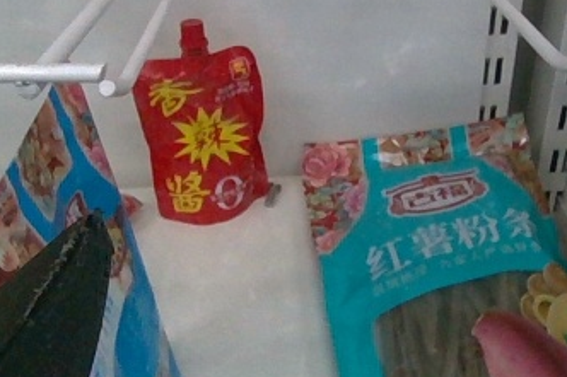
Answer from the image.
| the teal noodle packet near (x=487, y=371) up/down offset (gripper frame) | 26.5 centimetres down |
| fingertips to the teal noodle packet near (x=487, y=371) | 33.1 centimetres |
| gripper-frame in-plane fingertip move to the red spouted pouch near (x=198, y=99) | 10.3 centimetres left, then 20.2 centimetres down |
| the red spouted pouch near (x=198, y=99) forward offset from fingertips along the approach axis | 37.4 centimetres |
